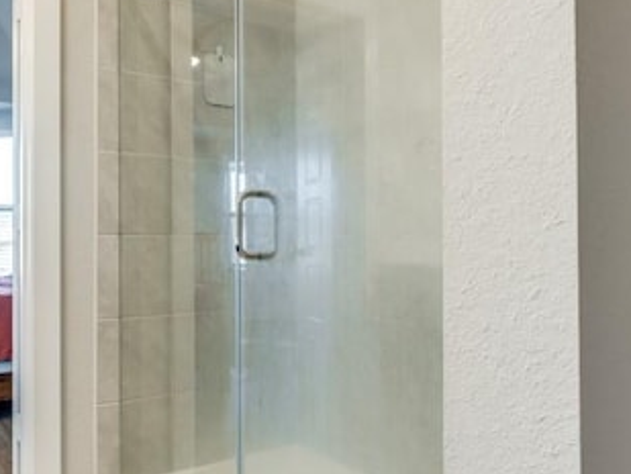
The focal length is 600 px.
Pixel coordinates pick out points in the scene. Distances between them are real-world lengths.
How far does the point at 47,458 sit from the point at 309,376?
917 millimetres

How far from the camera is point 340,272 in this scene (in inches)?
81.5

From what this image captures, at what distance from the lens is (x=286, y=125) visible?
209 centimetres

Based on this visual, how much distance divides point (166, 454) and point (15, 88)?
1437mm

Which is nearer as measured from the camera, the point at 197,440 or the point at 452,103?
the point at 452,103

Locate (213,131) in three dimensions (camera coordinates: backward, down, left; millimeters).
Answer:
(-2126, -382, 375)

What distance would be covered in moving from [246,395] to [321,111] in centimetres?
101

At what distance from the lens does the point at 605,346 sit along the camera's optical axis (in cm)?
70

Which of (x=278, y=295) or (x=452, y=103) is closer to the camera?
(x=452, y=103)

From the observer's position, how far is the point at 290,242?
2041 mm

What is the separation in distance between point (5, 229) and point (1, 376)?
9.83 ft

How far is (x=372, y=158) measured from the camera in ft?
6.66

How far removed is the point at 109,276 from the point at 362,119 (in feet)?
3.46

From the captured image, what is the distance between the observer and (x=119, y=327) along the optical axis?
2150mm

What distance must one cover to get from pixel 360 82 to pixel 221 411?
1.24 metres

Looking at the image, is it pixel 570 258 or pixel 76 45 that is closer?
pixel 570 258

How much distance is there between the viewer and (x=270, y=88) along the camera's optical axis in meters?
2.08

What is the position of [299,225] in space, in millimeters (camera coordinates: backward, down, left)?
(-2040, -42, 65)

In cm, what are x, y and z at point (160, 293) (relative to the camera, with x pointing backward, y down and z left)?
(-224, 21, 59)

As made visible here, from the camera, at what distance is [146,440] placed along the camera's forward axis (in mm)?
2212

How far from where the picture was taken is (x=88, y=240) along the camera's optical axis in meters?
2.06
